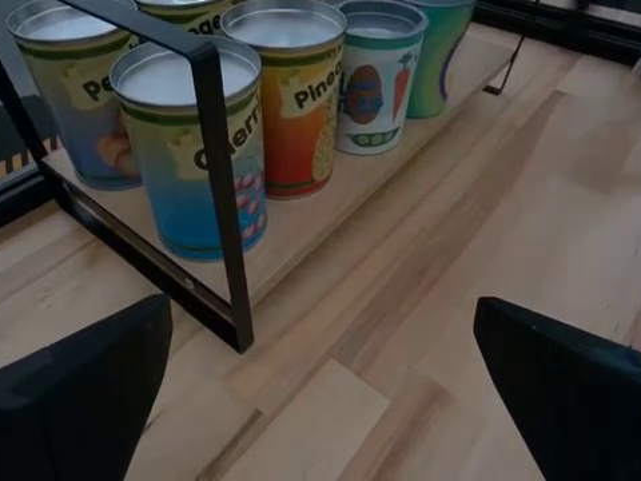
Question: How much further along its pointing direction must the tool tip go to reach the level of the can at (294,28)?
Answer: The approach depth from the fingertips to the can at (294,28) is about 15.9 cm.

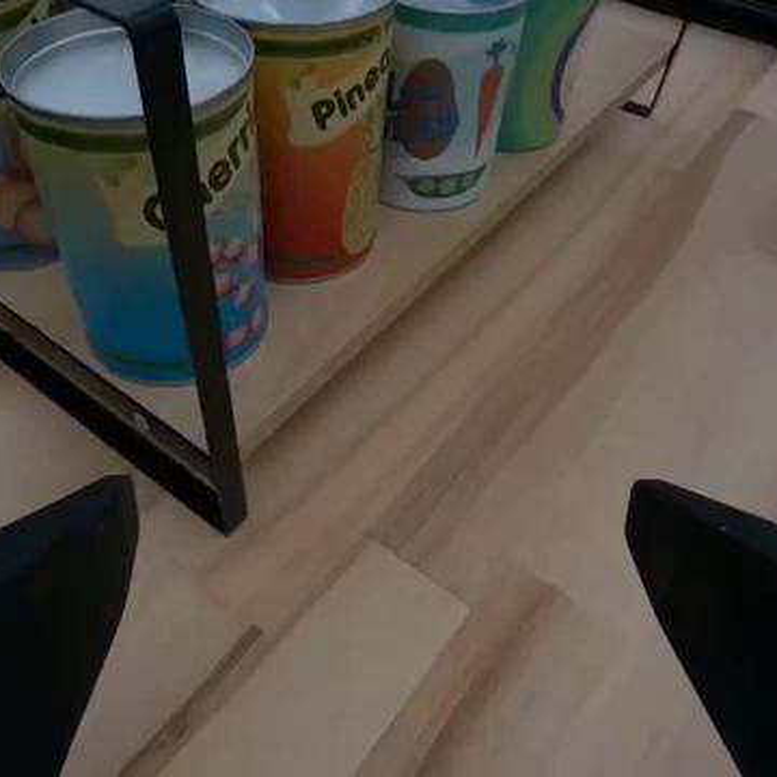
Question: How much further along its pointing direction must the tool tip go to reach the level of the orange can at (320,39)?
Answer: The approach depth from the fingertips to the orange can at (320,39) is about 12.9 cm.

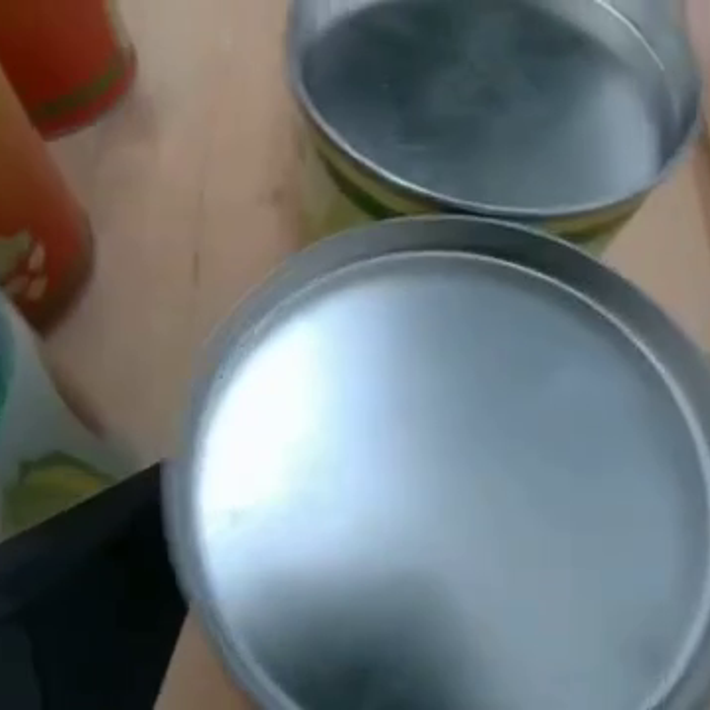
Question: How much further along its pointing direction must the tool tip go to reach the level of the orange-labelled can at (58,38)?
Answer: The approach depth from the fingertips to the orange-labelled can at (58,38) is about 11.1 cm.

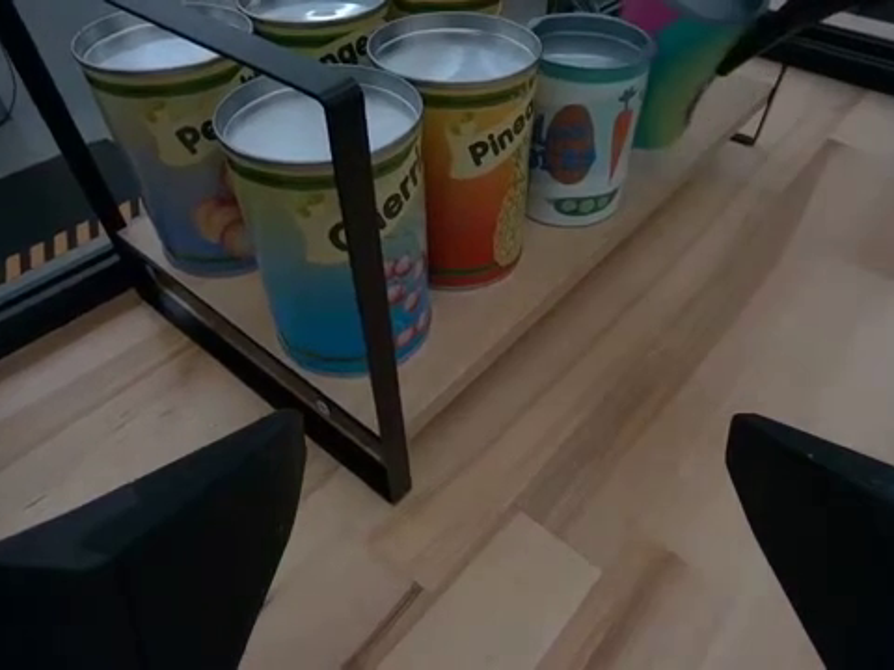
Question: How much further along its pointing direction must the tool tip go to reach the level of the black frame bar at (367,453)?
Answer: The approach depth from the fingertips to the black frame bar at (367,453) is about 11.7 cm.

